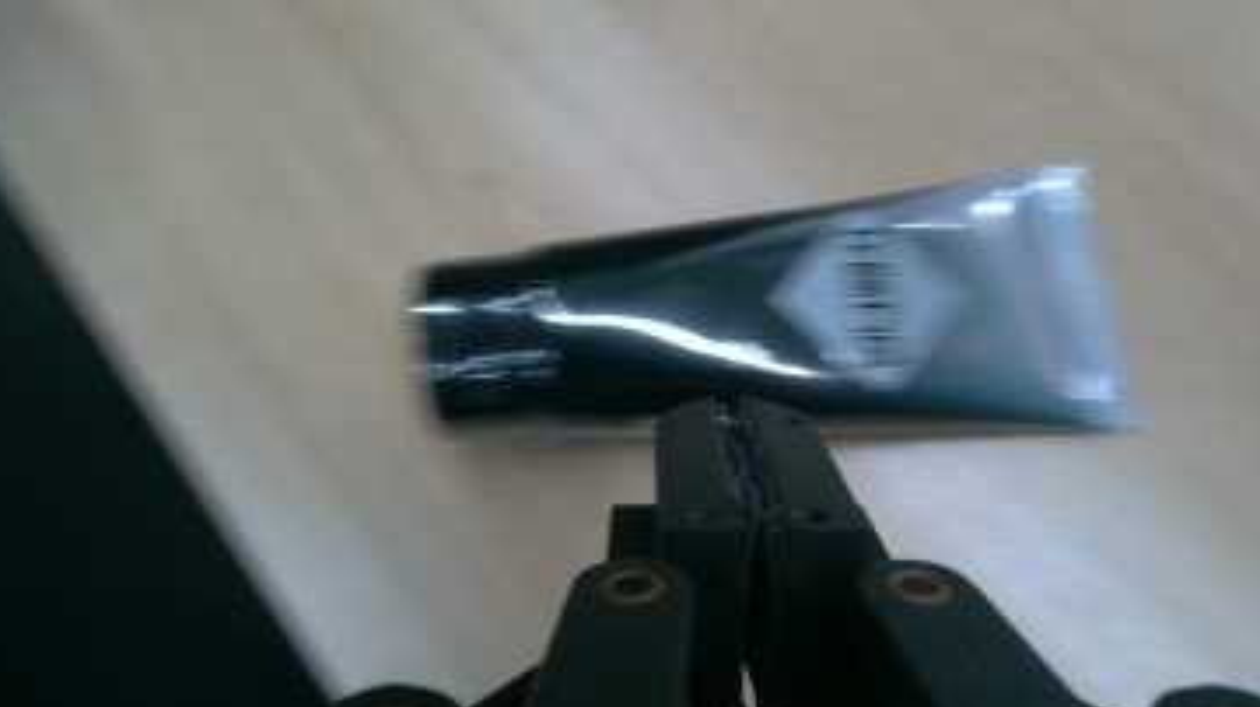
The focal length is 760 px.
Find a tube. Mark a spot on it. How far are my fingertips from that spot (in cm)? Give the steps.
Where the fingertips would meet: pixel (723, 463), depth ~ 11.2 cm
Tube: pixel (908, 306), depth ~ 15.6 cm
Ahead = object depth - fingertip depth = 15.6 - 11.2 = 4.4 cm
Right of the fingertips ~ 4.1 cm
Down from the fingertips ~ -3.0 cm
Straight-line distance = sqrt(ahead**2 + right**2 + down**2) = sqrt(4.4**2 + 4.1**2 + (-3.0)**2) = 6.7 cm
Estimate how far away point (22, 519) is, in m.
0.186
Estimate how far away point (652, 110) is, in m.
0.194
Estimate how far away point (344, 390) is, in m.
0.185
